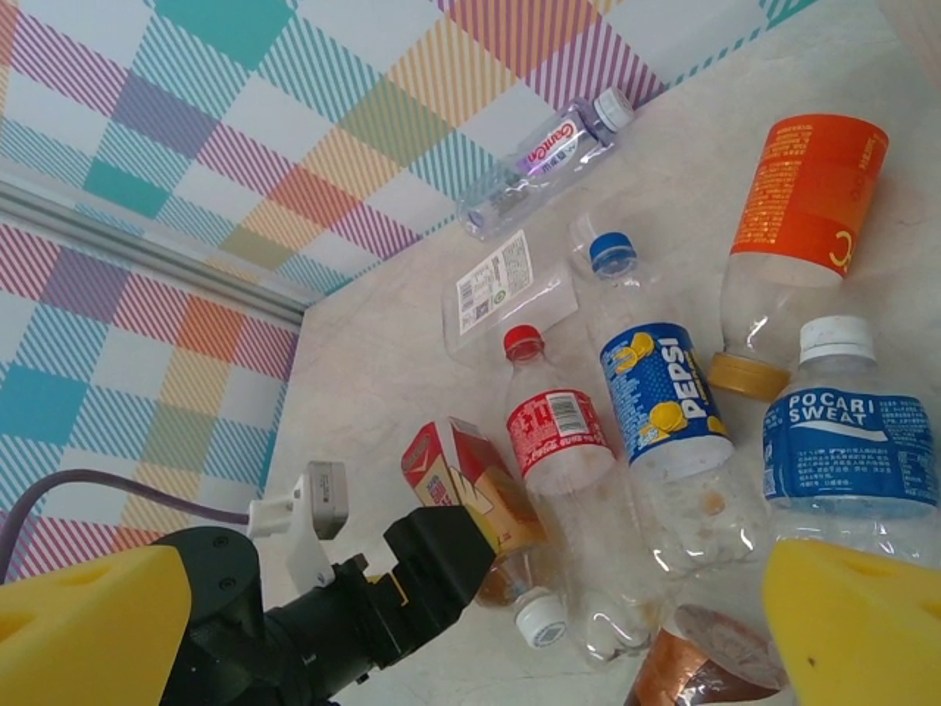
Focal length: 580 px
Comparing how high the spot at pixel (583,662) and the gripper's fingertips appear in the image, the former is lower.
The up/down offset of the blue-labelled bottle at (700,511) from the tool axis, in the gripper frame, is 15.6 cm down.
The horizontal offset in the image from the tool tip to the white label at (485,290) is 1.5 cm to the right.
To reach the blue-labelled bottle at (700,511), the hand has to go right.
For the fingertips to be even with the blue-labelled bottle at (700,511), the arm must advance 19.2 cm.
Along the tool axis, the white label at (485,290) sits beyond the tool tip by 39.6 cm.
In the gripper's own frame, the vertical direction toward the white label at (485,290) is down.
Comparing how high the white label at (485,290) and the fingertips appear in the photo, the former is higher.
